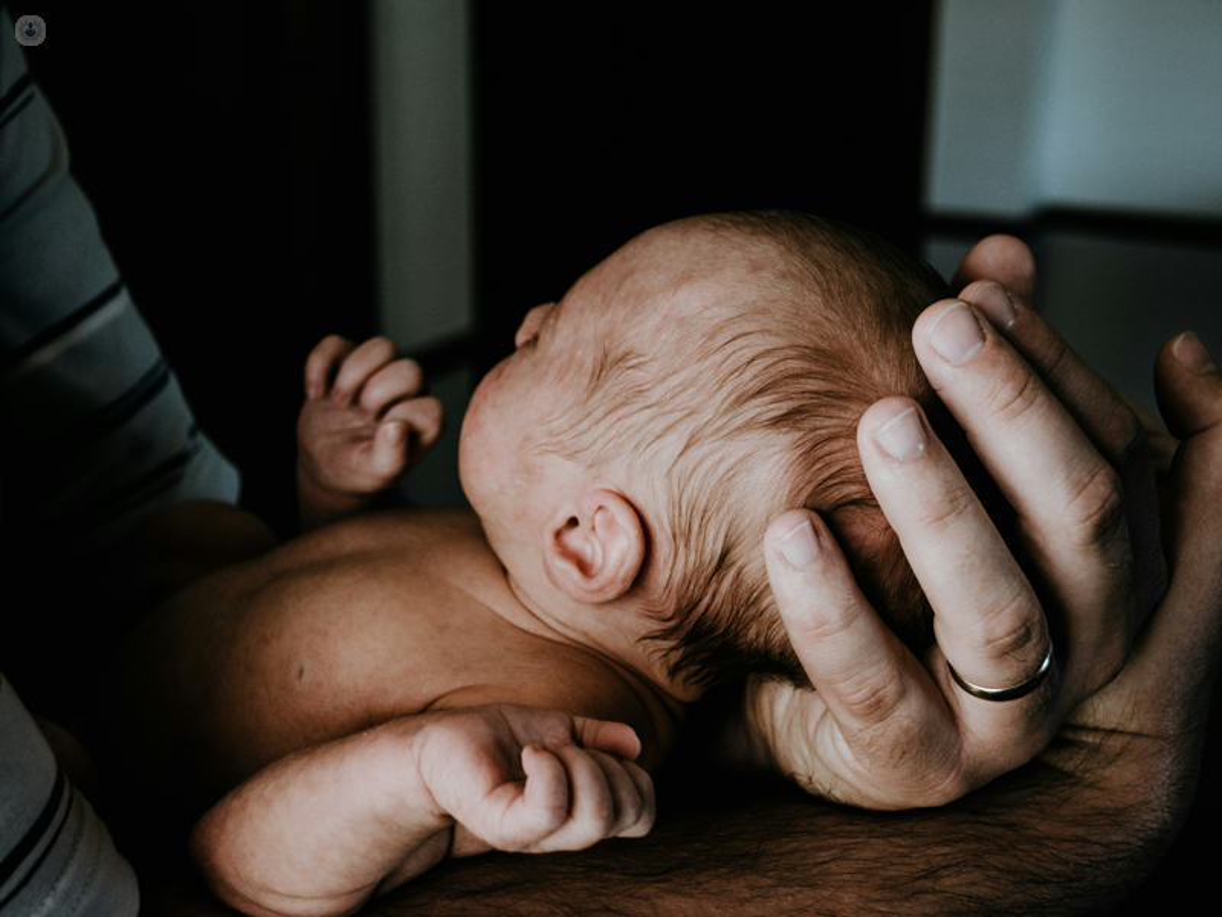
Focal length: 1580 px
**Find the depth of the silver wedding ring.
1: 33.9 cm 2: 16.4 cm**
1

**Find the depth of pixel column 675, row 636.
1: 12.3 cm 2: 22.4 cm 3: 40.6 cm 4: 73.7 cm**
3

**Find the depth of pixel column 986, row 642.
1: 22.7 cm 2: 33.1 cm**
2

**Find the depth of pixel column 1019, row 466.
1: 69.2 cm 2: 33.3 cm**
2

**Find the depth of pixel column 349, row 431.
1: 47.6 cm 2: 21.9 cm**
1

